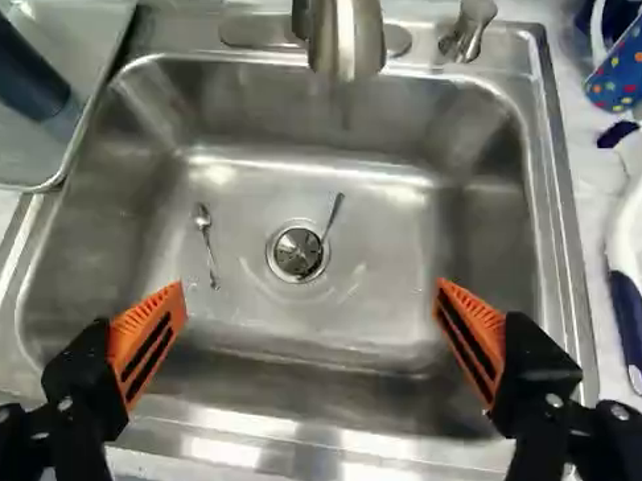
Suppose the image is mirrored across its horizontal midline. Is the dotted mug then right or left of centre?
right

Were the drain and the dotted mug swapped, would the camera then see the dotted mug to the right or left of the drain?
left

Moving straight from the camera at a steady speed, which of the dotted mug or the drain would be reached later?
the drain

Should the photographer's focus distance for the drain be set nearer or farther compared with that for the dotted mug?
farther

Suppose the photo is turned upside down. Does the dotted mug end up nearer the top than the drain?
no

